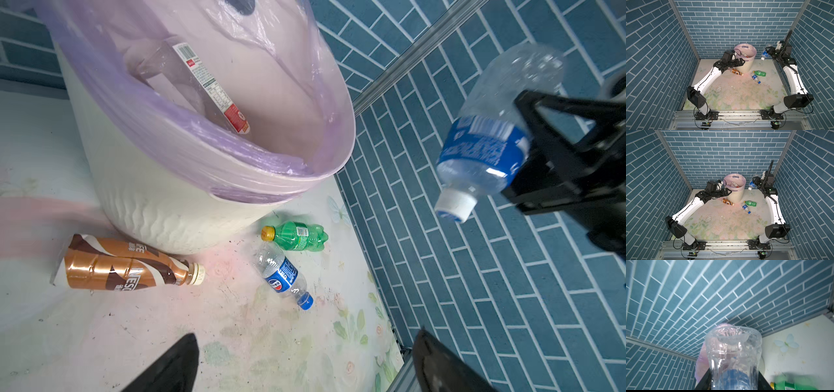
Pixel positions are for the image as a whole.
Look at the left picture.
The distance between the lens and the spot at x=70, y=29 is 10.2 centimetres.
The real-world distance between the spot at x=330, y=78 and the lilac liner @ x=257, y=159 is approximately 20.7 centimetres.
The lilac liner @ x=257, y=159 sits 13.9 centimetres from the camera.
